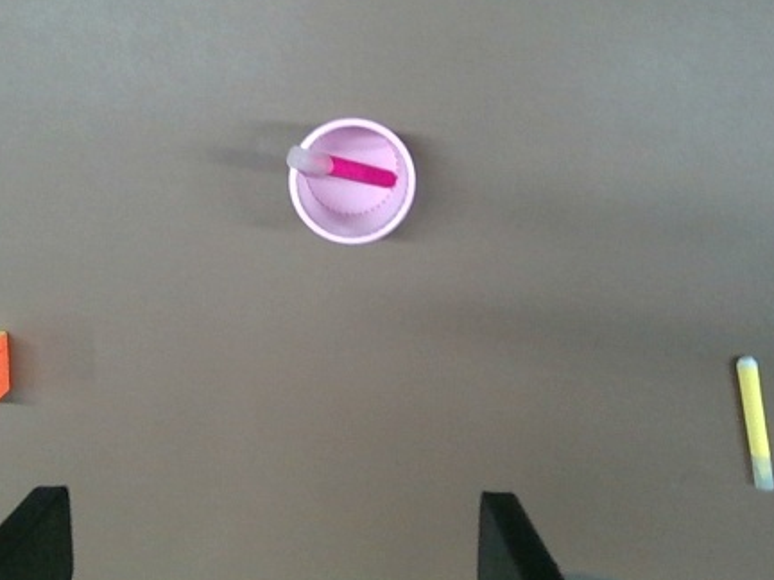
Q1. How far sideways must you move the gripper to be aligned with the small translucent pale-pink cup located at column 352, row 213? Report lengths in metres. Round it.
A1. 0.04 metres to the right

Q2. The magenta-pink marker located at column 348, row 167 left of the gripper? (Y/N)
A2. N

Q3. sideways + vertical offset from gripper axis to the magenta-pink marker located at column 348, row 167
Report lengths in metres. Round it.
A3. 0.03 metres to the right, 0.11 metres up

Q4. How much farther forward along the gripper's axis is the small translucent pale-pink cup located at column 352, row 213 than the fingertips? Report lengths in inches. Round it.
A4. about 17 inches

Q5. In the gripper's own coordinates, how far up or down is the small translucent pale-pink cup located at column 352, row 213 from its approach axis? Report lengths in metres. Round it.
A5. 0.07 metres up

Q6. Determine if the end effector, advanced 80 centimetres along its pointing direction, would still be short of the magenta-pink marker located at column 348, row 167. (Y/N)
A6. N

